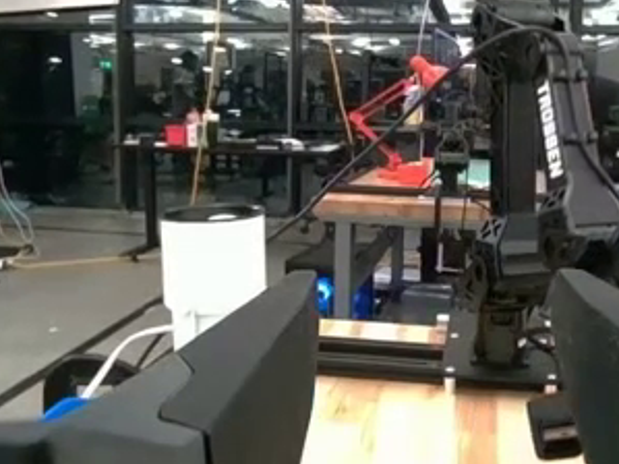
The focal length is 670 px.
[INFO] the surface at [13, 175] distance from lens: 533.3 centimetres
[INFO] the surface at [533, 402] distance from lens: 50.2 centimetres
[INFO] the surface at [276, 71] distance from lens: 468.5 centimetres
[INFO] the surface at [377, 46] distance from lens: 448.5 centimetres
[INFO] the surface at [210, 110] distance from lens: 452.1 centimetres
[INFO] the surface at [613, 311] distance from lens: 8.5 centimetres
